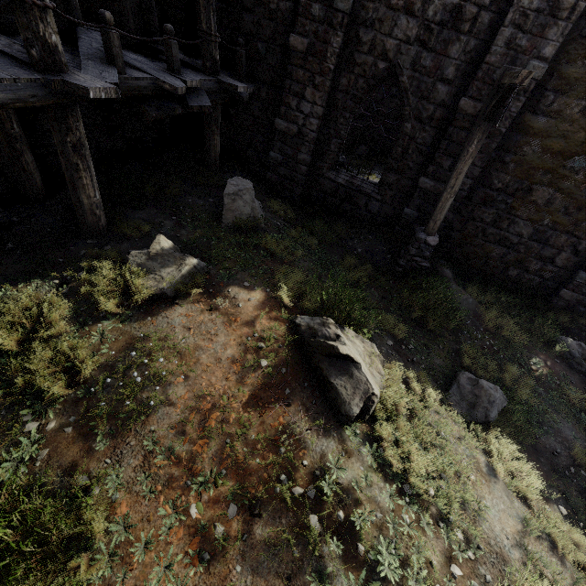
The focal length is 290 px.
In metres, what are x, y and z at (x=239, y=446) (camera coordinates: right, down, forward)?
(-0.65, 1.87, 3.57)

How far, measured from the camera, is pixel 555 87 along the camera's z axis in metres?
6.89

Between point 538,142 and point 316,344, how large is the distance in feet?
26.8

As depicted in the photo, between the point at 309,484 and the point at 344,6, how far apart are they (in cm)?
985

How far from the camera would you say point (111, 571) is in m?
2.65

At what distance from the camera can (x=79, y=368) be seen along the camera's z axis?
3.90m

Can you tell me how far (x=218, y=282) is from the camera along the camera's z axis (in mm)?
5414

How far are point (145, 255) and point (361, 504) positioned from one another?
4866 mm

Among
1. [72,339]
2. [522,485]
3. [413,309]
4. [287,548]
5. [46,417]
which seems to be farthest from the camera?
[413,309]

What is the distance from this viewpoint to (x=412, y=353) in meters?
6.33

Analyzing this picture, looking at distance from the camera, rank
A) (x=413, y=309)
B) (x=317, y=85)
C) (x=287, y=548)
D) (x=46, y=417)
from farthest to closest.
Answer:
(x=317, y=85) > (x=413, y=309) > (x=46, y=417) > (x=287, y=548)

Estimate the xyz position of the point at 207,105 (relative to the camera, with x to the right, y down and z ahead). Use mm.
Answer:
(-1895, -4144, 6484)

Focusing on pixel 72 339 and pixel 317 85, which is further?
pixel 317 85

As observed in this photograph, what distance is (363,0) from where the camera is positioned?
7.13 metres

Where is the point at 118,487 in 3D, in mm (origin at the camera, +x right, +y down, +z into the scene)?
(-1836, 2048, 3084)

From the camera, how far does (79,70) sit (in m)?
4.41

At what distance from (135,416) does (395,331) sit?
16.8ft

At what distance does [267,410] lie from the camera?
393 centimetres

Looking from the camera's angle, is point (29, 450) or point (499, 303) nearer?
point (29, 450)

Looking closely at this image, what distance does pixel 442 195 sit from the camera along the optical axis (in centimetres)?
714

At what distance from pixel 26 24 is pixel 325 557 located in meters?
7.24

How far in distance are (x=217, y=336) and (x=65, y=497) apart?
2397 mm

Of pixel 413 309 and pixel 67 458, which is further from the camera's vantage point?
pixel 413 309
